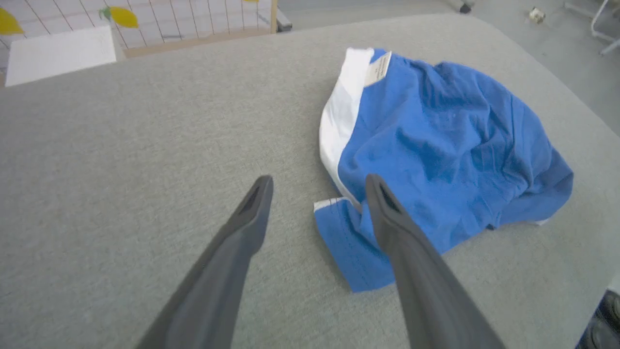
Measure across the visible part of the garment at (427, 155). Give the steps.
True size ~ 17.1 cm
Opposite edges: (386, 51), (461, 242)
Size in the image = sqrt((461 - 386)**2 + (242 - 51)**2) = 205 px
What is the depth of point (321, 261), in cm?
17.4
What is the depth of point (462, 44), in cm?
39.4
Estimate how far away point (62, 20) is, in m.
0.523
